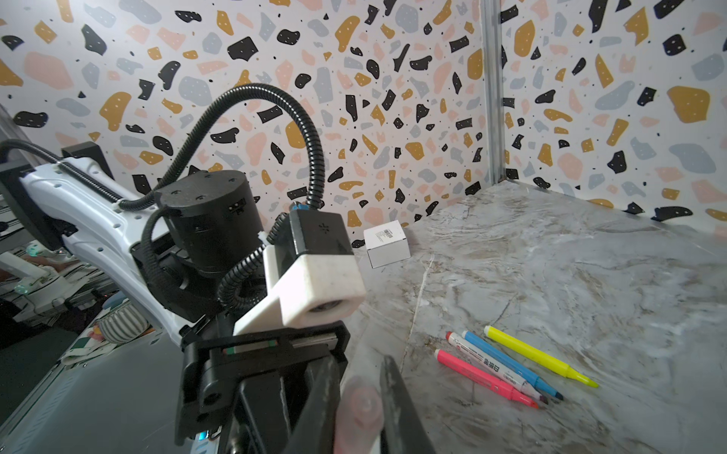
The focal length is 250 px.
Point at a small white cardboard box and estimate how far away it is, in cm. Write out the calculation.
Location: (387, 244)
Edges: (380, 224), (392, 262)
Size in pixels = sqrt((392 - 380)^2 + (262 - 224)^2) = 40 px
Physical size: about 9.4 cm
Distance from the camera = focal length * physical size / size in pixels = 250 * 9.4 / 40 = 58.8 cm
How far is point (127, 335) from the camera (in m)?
0.609
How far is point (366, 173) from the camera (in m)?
0.693
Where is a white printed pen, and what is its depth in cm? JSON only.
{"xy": [496, 367], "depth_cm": 32.1}
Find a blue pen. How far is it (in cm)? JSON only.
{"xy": [539, 383], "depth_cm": 29.6}
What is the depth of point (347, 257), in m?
0.121
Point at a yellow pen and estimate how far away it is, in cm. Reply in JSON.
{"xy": [493, 333], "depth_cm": 36.1}
